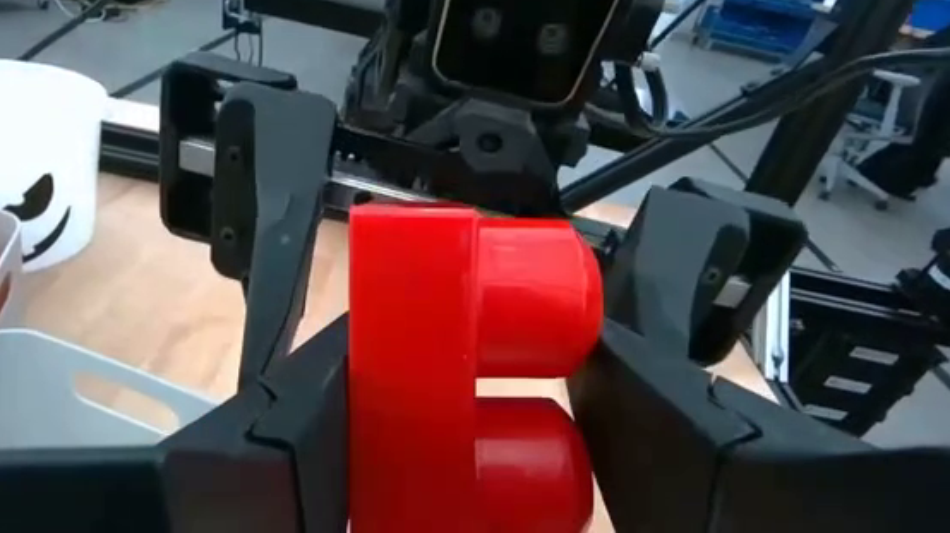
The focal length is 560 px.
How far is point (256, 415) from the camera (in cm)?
6.5
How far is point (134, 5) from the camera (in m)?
3.962
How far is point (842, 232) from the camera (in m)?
2.846
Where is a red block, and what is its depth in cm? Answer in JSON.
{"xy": [458, 365], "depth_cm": 8.2}
